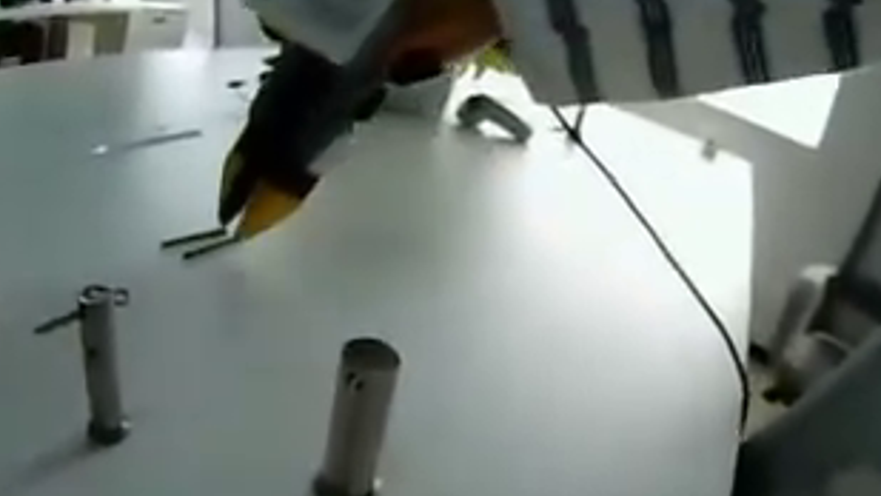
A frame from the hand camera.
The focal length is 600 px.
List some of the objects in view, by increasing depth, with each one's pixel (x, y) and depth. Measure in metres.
1. metal cylinder: [98, 303]; 0.186 m
2. metal pin: [480, 109]; 0.905 m
3. white cabinet: [155, 29]; 2.724 m

